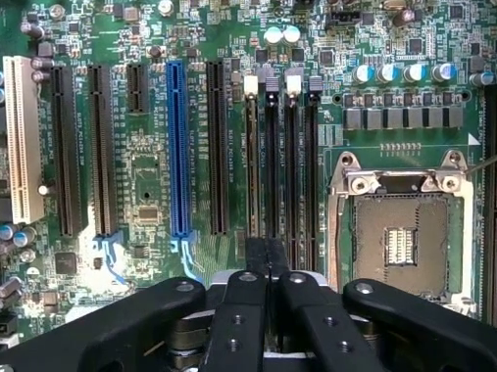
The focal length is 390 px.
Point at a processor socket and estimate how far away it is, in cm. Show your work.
Position in the image: (402, 230)
Edges: (326, 232), (474, 231)
Size in pixels = √((474 - 326)² + (232 - 231)²) = 148 px
Physical size ≈ 7.9 cm
Depth = focal length · physical size / size in pixels = 390 · 7.9 / 148 = 20.8 cm
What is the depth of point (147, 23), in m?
0.205
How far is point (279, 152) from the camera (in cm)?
20.4
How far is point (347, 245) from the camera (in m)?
0.207
